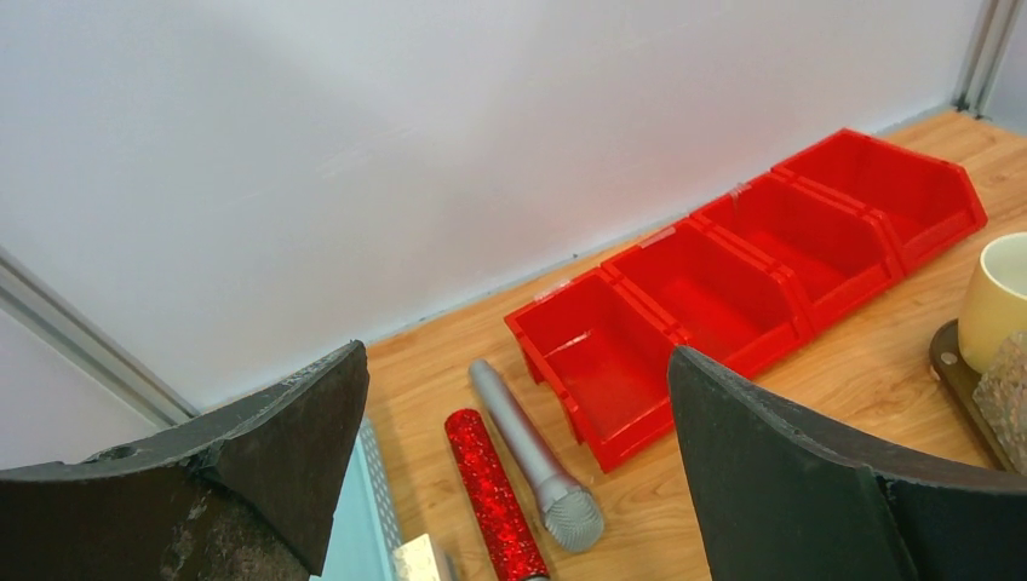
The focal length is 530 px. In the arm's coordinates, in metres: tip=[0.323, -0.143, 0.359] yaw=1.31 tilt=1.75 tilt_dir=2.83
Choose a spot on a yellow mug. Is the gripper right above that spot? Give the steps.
Yellow mug: at (993, 315)
Where the gripper would land: below the image
Offset right in the image ≈ 0.301 m
Offset up in the image ≈ 0.182 m
Image right, in the arm's axes = (cos(yaw), sin(yaw)) = (cos(1.31), sin(1.31)) = (0.258, 0.966)
Image up, in the arm's axes = (-sin(yaw), cos(yaw)) = (-0.966, 0.258)
Move = offset right × image right + offset up × image up = 0.301 × (0.258, 0.966) + 0.182 × (-0.966, 0.258) = (-0.098, 0.338) m
New position = tip + move = (0.323, -0.143) + (-0.098, 0.338) = (0.225, 0.195) m
Length of the move = √((-0.098)² + 0.338²) = 0.352 m
Lined up (within 0.02 m)? 0.352 ≥ 0.02, so no
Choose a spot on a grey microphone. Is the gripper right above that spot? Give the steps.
Grey microphone: at (572, 517)
Where the gripper would land: below the image
Offset right in the image ≈ -0.035 m
Offset up in the image ≈ 0.101 m
Image right, in the arm's axes = (cos(yaw), sin(yaw)) = (cos(1.31), sin(1.31)) = (0.258, 0.966)
Image up, in the arm's axes = (-sin(yaw), cos(yaw)) = (-0.966, 0.258)
Move = offset right × image right + offset up × image up = -0.035 × (0.258, 0.966) + 0.101 × (-0.966, 0.258) = (-0.107, -0.008) m
New position = tip + move = (0.323, -0.143) + (-0.107, -0.008) = (0.216, -0.151) m
Length of the move = √((-0.107)² + (-0.008)²) = 0.107 m
Lined up (within 0.02 m)? 0.107 ≥ 0.02, so no
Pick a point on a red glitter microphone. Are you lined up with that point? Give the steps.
Red glitter microphone: at (515, 556)
Where the gripper would land: below the image
Offset right in the image ≈ -0.082 m
Offset up in the image ≈ 0.076 m
Image right, in the arm's axes = (cos(yaw), sin(yaw)) = (cos(1.31), sin(1.31)) = (0.258, 0.966)
Image up, in the arm's axes = (-sin(yaw), cos(yaw)) = (-0.966, 0.258)
Move = offset right × image right + offset up × image up = -0.082 × (0.258, 0.966) + 0.076 × (-0.966, 0.258) = (-0.095, -0.060) m
New position = tip + move = (0.323, -0.143) + (-0.095, -0.060) = (0.228, -0.203) m
Length of the move = √((-0.095)² + (-0.060)²) = 0.112 m
Lined up (within 0.02 m)? 0.112 ≥ 0.02, so no
